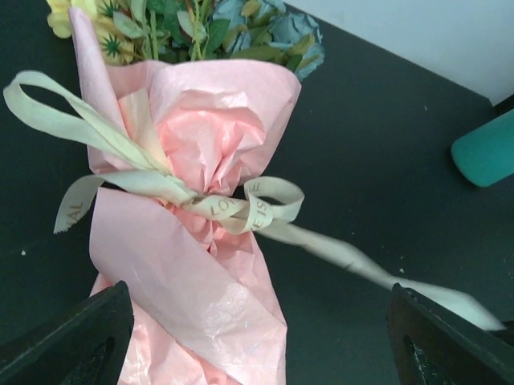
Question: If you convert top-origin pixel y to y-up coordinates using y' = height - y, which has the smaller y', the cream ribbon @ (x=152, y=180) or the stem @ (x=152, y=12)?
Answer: the cream ribbon

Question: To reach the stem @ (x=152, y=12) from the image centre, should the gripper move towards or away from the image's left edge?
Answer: towards

